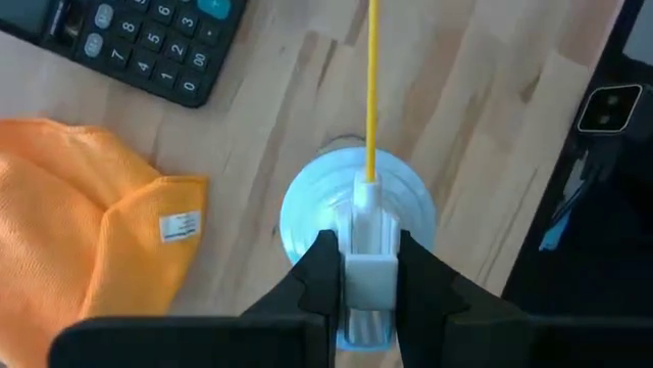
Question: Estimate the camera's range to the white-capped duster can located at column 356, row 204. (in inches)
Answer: 3.7

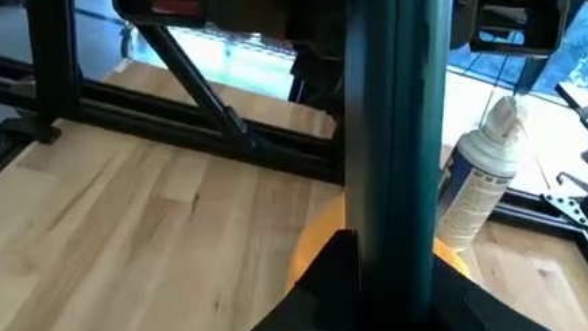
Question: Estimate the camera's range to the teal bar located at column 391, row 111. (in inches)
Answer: 2.5

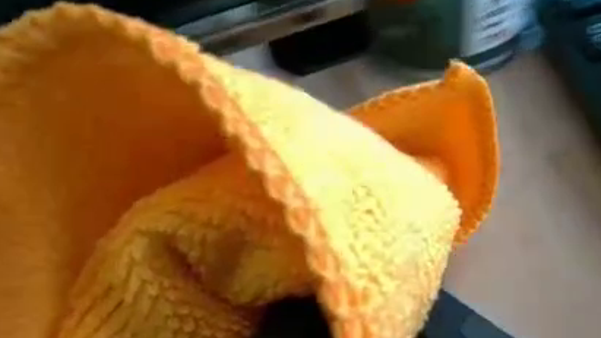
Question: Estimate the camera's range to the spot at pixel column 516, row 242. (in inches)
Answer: 4.8

